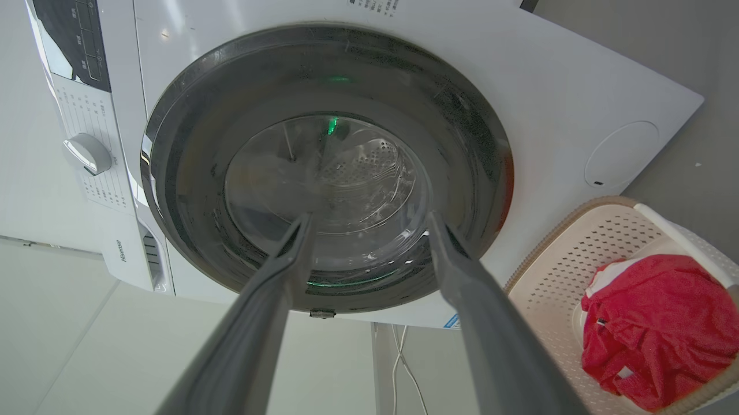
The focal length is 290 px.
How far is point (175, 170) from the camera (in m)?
0.347
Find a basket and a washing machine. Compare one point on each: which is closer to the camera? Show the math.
Basket: at (614, 225), depth ≈ 40.5 cm
Washing machine: at (365, 111), depth ≈ 32.3 cm
Comparison: 32.3 < 40.5
Closer to the camera: washing machine
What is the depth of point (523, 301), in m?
0.513
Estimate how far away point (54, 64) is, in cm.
31.1
